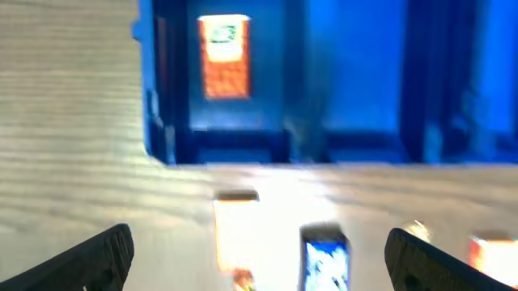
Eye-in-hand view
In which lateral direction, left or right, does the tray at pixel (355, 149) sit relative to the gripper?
right
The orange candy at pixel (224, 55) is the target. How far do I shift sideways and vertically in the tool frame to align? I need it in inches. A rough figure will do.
1 in to the left / 2 in up
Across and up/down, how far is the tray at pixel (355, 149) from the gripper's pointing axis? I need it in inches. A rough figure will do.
3 in to the right / 1 in down
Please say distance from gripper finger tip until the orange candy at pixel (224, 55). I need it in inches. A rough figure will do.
6 in
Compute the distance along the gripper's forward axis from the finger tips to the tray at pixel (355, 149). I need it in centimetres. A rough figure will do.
13 cm
